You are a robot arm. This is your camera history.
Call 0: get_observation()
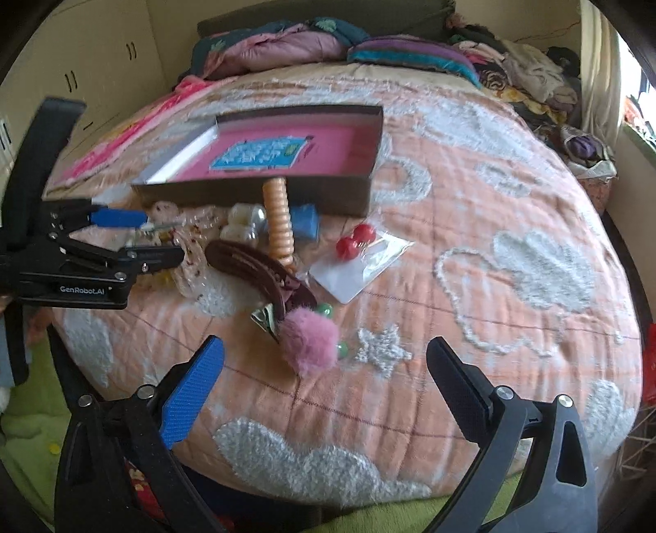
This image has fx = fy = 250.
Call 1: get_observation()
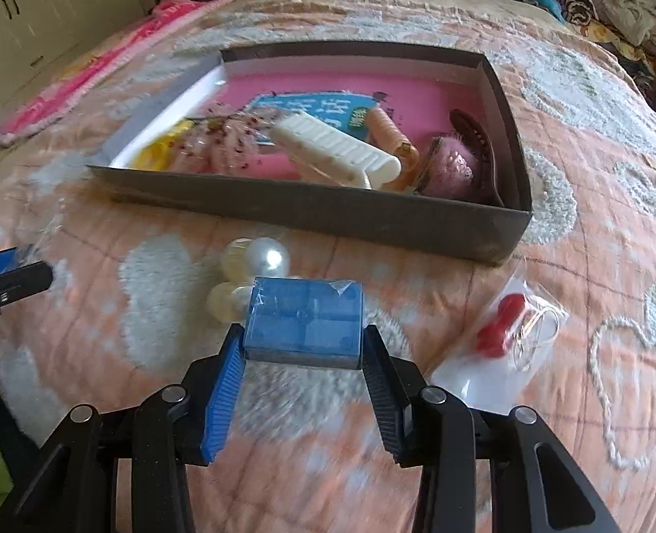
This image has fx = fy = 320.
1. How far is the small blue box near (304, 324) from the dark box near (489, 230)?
9.7 cm
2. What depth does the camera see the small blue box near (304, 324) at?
10.5 cm
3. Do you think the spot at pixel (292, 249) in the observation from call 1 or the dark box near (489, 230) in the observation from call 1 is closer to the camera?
The dark box near (489, 230) in the observation from call 1
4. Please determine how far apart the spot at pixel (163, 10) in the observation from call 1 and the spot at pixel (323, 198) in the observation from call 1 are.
134.7 cm
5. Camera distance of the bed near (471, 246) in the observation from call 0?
18.9 cm
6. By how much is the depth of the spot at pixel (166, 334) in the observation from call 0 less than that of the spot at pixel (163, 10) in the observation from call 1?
66.4 cm
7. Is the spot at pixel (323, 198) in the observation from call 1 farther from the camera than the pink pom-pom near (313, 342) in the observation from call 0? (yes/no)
Yes
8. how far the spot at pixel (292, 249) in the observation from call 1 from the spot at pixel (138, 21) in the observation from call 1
178.2 cm
